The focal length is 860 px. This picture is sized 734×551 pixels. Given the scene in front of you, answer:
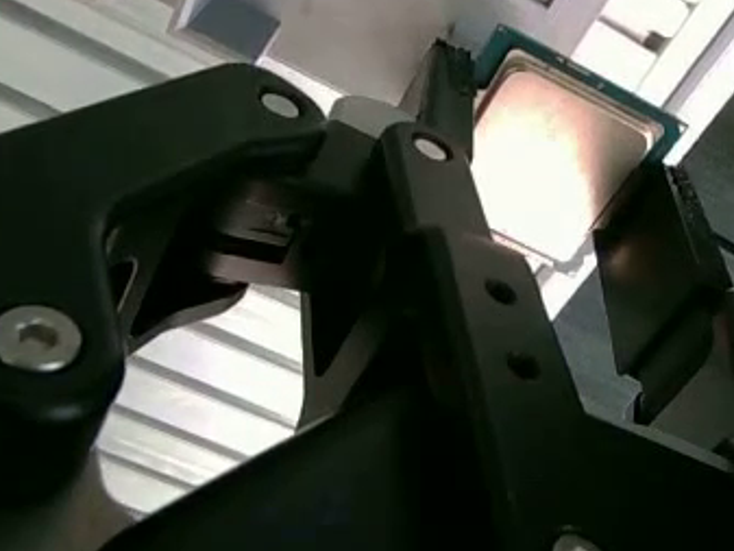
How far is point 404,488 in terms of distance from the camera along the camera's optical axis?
7.3cm

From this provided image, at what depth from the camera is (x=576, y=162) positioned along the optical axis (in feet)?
0.47

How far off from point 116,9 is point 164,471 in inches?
10.92

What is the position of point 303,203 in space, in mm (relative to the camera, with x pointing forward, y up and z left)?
(107, 9, 7)

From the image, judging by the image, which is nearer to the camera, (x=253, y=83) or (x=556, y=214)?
(x=253, y=83)

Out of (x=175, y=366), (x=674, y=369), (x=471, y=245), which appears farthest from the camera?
(x=175, y=366)

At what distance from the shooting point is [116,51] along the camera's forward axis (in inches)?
14.59

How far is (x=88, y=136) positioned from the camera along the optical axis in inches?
3.57

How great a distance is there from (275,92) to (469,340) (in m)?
0.05

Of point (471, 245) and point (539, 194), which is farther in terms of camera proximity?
point (539, 194)

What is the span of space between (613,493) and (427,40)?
290 mm

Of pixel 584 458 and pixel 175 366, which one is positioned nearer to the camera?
pixel 584 458

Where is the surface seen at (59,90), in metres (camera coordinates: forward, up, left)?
(0.385, 0.080, 0.131)

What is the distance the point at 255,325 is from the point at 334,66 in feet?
0.51

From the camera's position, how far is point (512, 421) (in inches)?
2.88

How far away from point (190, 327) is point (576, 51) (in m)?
0.24

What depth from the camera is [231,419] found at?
1.616 ft

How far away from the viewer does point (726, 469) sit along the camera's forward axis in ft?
0.29

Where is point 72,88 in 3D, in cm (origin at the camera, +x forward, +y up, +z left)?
(38.3, 8.1, 12.5)

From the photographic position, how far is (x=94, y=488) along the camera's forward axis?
0.07m

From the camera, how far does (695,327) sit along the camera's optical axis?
12.0cm

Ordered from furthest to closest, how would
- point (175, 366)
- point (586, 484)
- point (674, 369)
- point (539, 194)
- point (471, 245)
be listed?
point (175, 366), point (539, 194), point (674, 369), point (471, 245), point (586, 484)
